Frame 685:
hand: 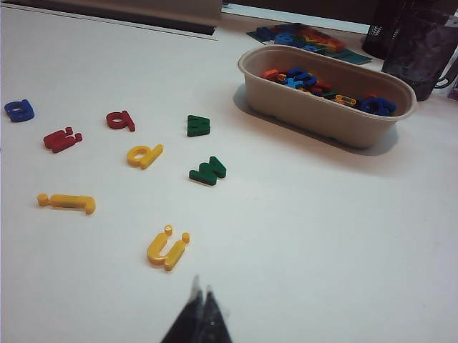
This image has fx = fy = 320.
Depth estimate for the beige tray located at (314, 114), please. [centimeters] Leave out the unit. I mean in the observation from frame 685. 32.7
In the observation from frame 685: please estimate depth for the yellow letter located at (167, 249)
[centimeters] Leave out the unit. 22.3
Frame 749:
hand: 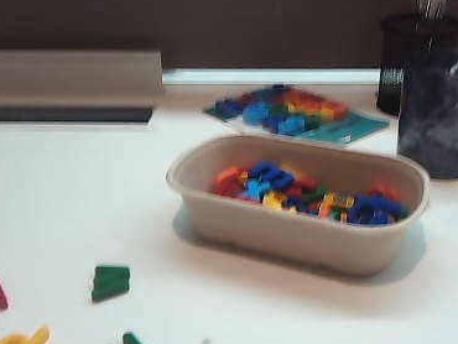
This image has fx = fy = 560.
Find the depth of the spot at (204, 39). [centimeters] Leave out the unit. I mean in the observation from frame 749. 70.6
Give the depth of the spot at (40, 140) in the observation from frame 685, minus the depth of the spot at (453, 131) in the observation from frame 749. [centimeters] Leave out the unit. -16.9
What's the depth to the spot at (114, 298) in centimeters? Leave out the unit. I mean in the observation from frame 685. 19.4
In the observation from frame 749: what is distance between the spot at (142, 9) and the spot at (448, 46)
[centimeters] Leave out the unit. 36.2
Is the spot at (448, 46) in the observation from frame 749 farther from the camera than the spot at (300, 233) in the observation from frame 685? yes
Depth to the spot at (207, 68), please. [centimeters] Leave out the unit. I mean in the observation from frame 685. 44.8
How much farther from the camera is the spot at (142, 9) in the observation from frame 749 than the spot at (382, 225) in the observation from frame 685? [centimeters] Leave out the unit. 43.1
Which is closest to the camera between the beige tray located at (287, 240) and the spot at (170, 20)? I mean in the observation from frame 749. beige tray located at (287, 240)
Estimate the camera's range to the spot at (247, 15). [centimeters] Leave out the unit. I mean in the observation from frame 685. 65.2
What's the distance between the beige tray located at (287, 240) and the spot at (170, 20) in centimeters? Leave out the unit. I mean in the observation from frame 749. 41.4
